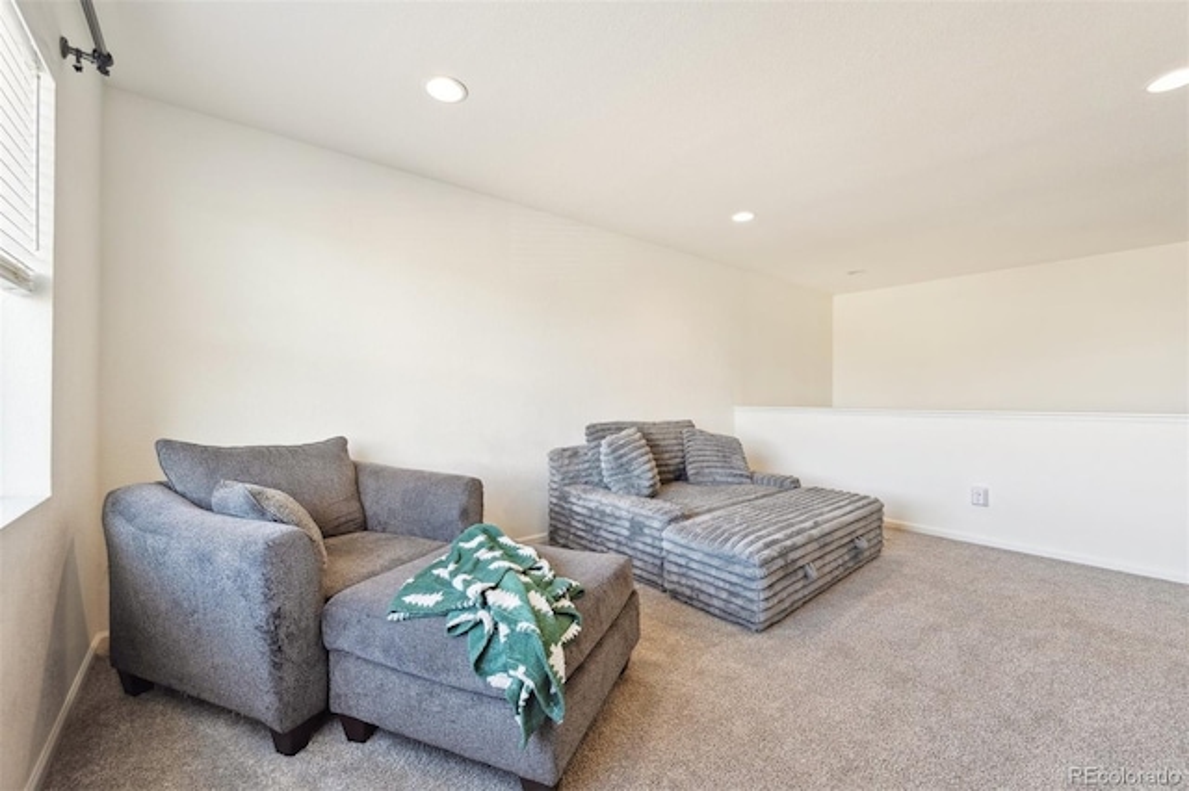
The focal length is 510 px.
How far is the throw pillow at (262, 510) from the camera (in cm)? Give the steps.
Opposite edges: (211, 495), (328, 555)
Actual size ≈ 40.0 cm
Size in the image = √((328 − 211)² + (555 − 495)²) = 131 px
Distance from the camera = focal length × actual size / size in the image = 510 × 40.0 / 131 = 155.7 cm
